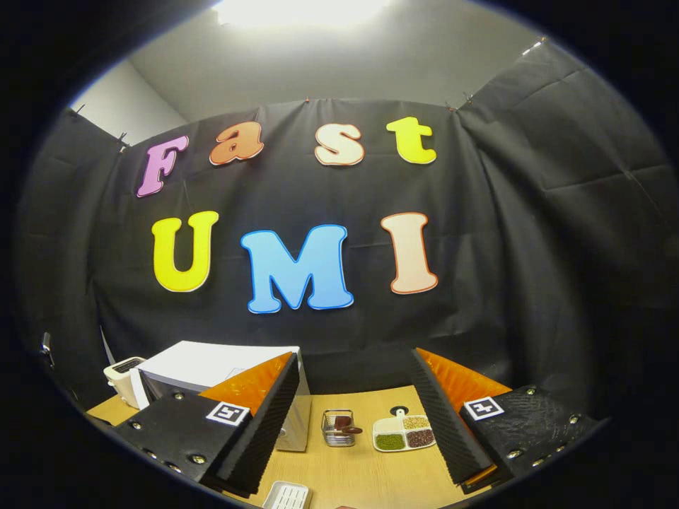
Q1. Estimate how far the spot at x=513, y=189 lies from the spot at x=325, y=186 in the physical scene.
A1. Straight line: 67.6 centimeters.

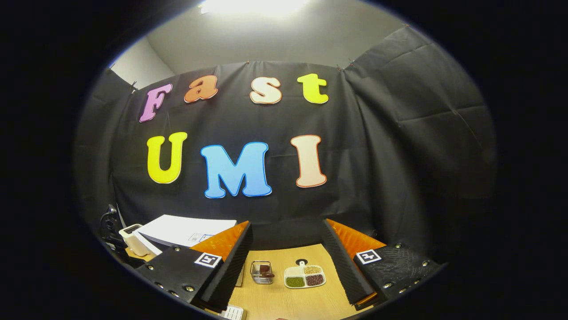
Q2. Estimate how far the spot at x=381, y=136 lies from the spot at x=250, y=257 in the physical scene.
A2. Straight line: 97.9 centimeters.

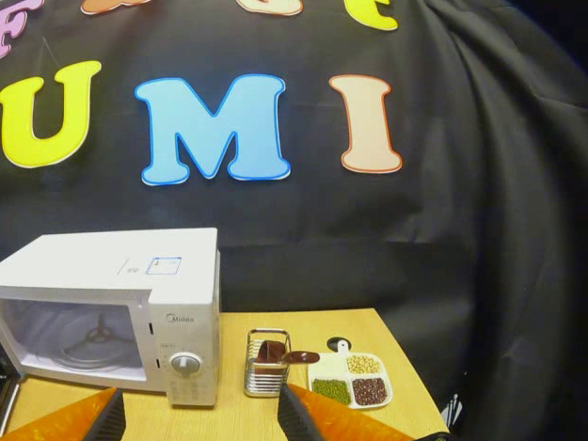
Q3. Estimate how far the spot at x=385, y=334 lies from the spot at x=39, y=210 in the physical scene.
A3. Straight line: 91.8 centimeters.

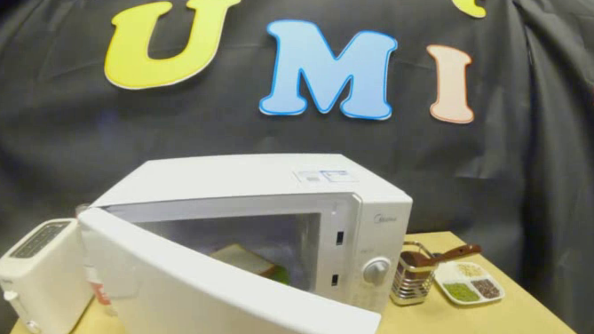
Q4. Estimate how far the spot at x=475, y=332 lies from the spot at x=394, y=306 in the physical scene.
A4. Straight line: 18.0 centimeters.

